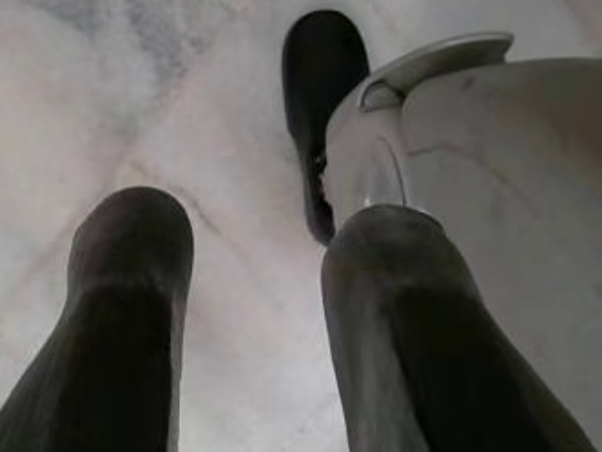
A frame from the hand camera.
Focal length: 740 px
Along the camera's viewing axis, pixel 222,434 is 66.1 centimetres out.
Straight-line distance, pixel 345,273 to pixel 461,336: 2.2 centimetres.
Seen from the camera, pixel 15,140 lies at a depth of 59.5 centimetres.
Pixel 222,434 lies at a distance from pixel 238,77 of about 31.7 centimetres.
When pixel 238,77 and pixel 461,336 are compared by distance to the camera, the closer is pixel 461,336.
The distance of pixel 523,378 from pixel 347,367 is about 2.5 centimetres.
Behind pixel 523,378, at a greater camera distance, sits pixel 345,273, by 2.2 centimetres.
